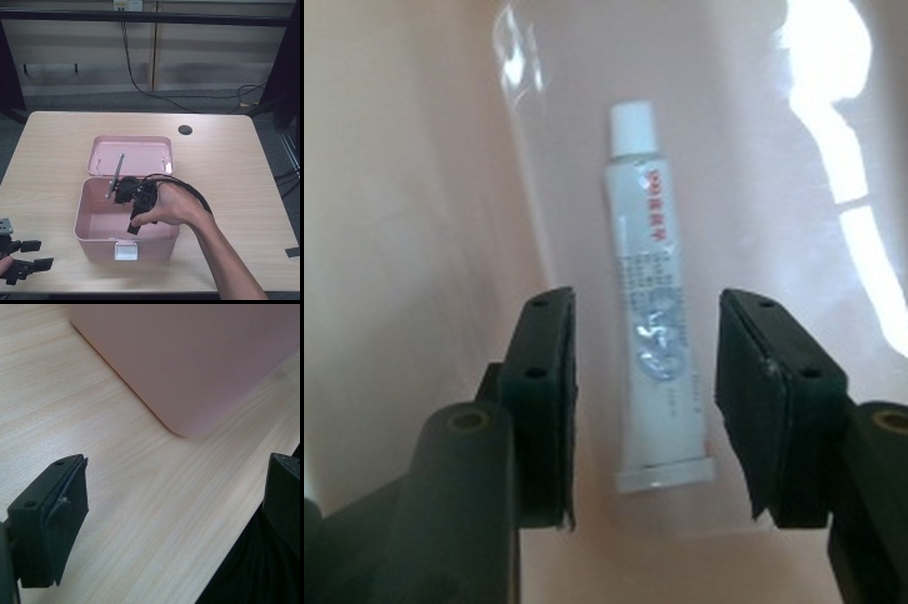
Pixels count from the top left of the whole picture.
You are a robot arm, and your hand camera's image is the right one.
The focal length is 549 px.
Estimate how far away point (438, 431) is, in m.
0.07
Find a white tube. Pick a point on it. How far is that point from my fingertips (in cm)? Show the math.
Where the fingertips would meet: at (643, 333), depth: about 11.2 cm
White tube: at (652, 303), depth: about 19.4 cm
Forward = object depth - fingertip depth = 19.4 - 11.2 = 8.2 cm
Right of the fingertips: about 1.0 cm
Down from the fingertips: about -0.6 cm
Distance = sqrt(forward^2 + right^2 + down^2) = sqrt(8.2^2 + 1.0^2 + (-0.6)^2) = 8.3 cm
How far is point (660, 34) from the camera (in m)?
0.18
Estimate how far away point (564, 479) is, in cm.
8.0
